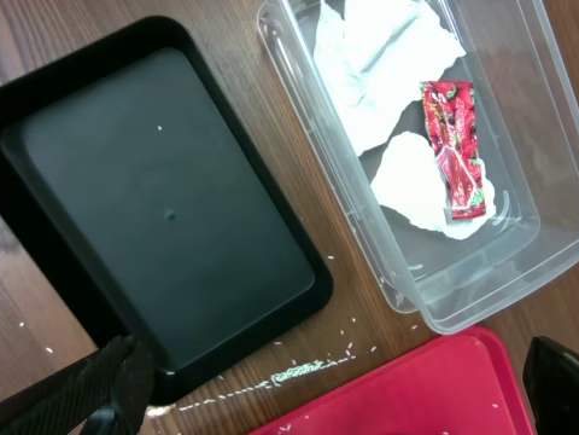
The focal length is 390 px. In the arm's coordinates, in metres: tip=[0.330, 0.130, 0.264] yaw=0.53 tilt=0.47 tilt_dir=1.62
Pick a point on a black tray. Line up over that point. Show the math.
Black tray: pixel (105, 151)
Where the gripper would land: (270, 240)
Offset right in the picture ≈ -0.138 m
Offset up in the picture ≈ 0.077 m
Picture right, in the arm's axes = (cos(yaw), sin(yaw)) = (cos(0.53), sin(0.53)) = (0.863, 0.506)
Picture up, in the arm's axes = (-sin(yaw), cos(yaw)) = (-0.506, 0.863)
Move = offset right × picture right + offset up × picture up = -0.138 × (0.863, 0.506) + 0.077 × (-0.506, 0.863) = (-0.158, -0.003) m
Goal = tip + move = (0.330, 0.130) + (-0.158, -0.003) = (0.172, 0.127) m
Length of the move = √((-0.158)² + (-0.003)²) = 0.158 m
Lined up already (within 0.02 m)? 0.158 ≥ 0.02, so no
